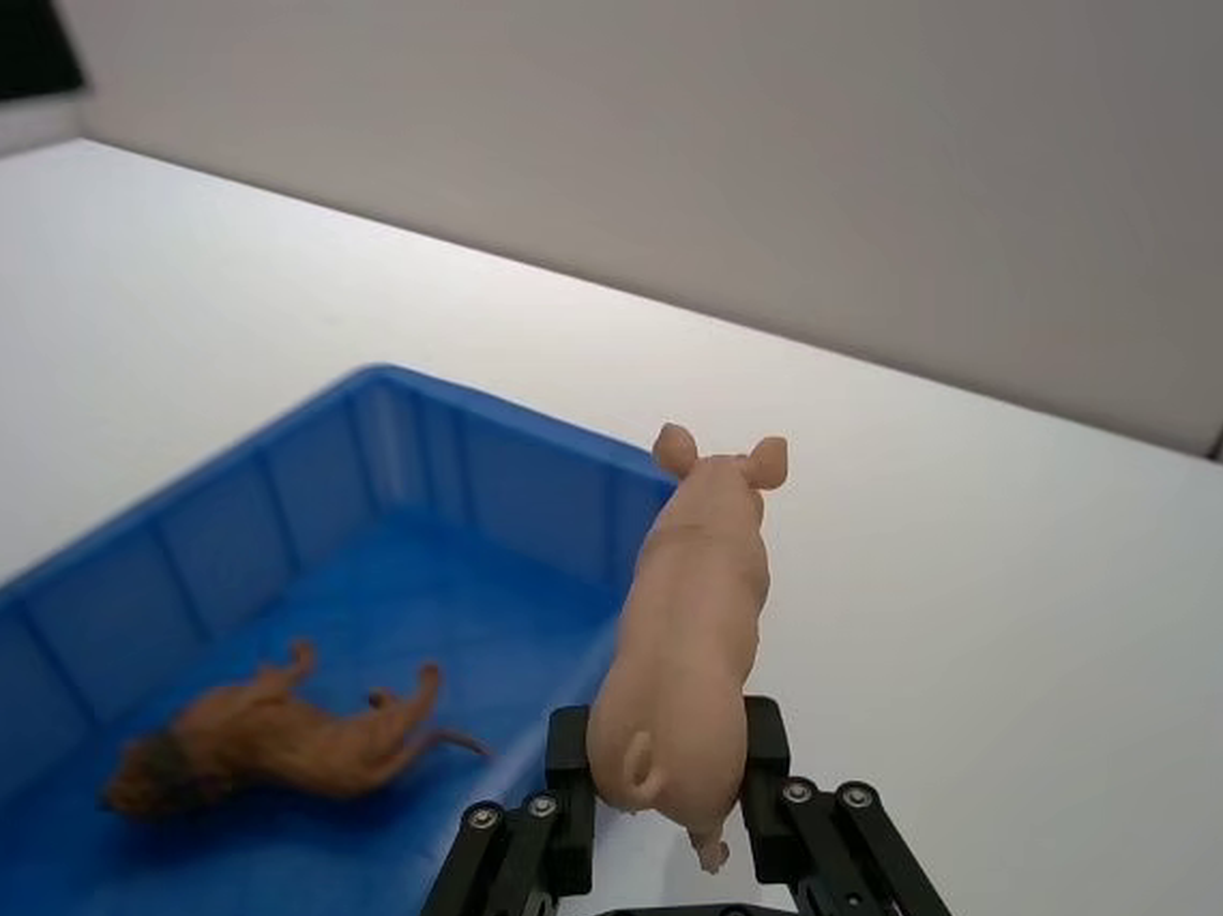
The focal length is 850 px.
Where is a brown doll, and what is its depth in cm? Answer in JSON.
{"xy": [670, 728], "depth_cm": 15.2}
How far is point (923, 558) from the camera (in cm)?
38.8
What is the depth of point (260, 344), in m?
0.519
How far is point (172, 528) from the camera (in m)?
0.297
